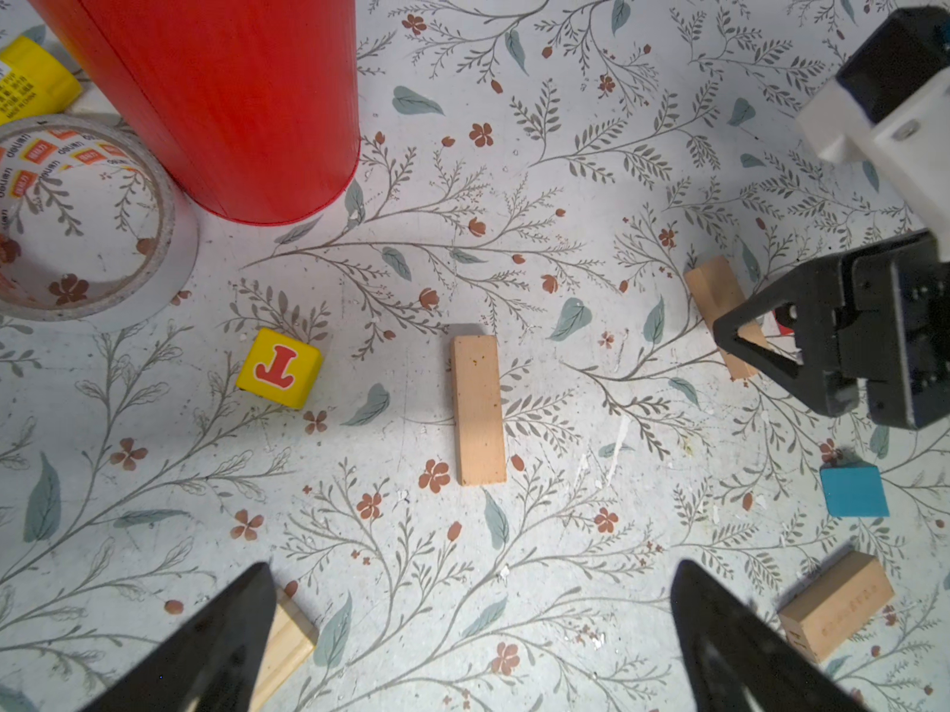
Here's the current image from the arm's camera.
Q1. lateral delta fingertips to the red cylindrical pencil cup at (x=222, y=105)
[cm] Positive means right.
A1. -8.8

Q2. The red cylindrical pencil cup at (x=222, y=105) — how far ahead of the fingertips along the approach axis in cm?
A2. 10.6

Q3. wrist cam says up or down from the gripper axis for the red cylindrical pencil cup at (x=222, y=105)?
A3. up

